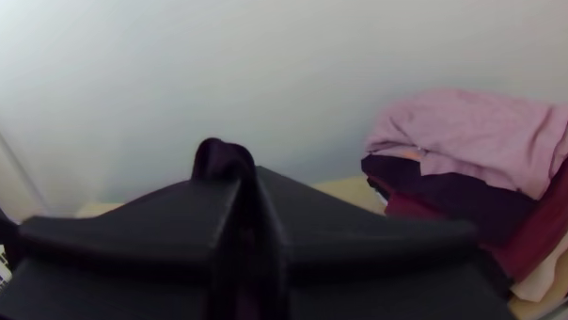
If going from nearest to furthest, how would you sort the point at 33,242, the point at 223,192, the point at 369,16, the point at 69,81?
the point at 33,242 → the point at 223,192 → the point at 369,16 → the point at 69,81

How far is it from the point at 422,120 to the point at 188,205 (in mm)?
418

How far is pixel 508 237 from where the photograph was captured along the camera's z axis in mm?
281

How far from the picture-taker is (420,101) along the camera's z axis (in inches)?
18.02

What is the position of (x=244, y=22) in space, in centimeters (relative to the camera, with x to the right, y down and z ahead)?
(-7.1, -25.6, 56.1)

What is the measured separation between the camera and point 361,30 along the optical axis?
53.9cm

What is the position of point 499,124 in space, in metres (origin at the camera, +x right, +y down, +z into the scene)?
(0.258, -0.027, 0.322)

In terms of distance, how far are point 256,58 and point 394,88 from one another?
278mm

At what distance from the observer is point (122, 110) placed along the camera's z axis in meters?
0.73

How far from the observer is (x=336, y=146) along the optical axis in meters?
0.69

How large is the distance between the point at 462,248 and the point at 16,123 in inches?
50.62

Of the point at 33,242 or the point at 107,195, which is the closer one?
the point at 33,242

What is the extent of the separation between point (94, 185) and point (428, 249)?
1103mm

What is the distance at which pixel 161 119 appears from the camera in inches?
28.56

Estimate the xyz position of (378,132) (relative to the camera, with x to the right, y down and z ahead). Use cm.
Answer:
(14.3, -3.8, 47.4)

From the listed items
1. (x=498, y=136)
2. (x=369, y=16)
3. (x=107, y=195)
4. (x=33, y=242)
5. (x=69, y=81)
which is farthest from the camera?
(x=107, y=195)

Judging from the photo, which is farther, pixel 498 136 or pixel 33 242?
pixel 498 136

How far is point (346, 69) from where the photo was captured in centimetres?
58.7

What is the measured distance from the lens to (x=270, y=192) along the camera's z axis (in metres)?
0.07

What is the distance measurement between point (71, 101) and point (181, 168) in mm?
372

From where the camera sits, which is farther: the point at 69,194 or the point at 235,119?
the point at 69,194

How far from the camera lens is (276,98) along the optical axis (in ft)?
2.12

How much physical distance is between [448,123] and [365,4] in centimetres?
27.0
